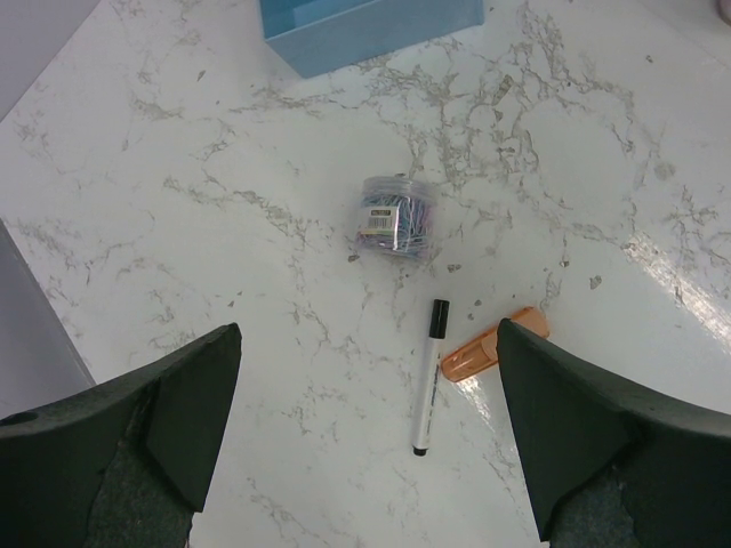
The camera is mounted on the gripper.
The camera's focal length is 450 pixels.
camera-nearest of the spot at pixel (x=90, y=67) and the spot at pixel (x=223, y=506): the spot at pixel (x=223, y=506)
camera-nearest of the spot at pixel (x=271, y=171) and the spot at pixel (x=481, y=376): the spot at pixel (x=481, y=376)
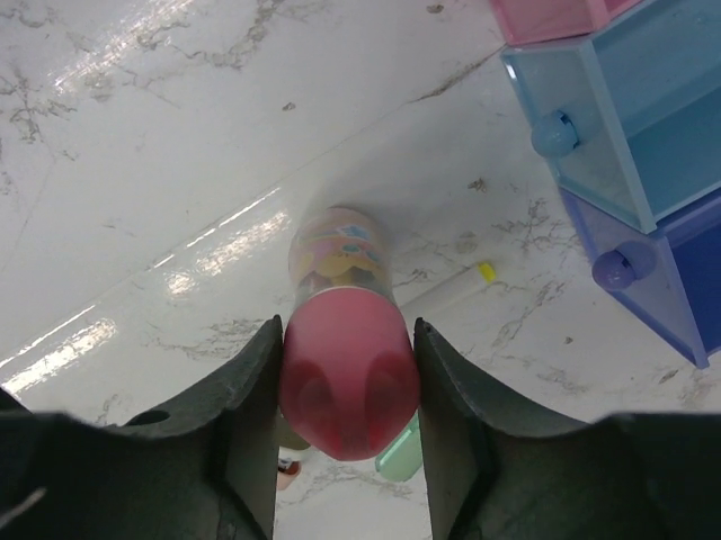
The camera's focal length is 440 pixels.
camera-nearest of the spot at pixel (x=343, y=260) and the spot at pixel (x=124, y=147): the spot at pixel (x=343, y=260)
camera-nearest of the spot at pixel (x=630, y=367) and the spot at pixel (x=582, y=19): the spot at pixel (x=582, y=19)
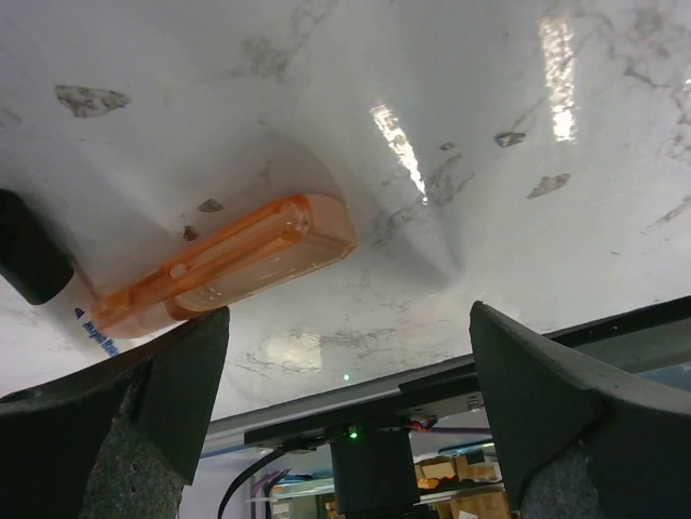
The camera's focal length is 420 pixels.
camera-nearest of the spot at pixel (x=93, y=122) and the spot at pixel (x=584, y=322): the spot at pixel (x=93, y=122)
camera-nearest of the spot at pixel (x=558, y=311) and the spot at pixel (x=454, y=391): the spot at pixel (x=558, y=311)
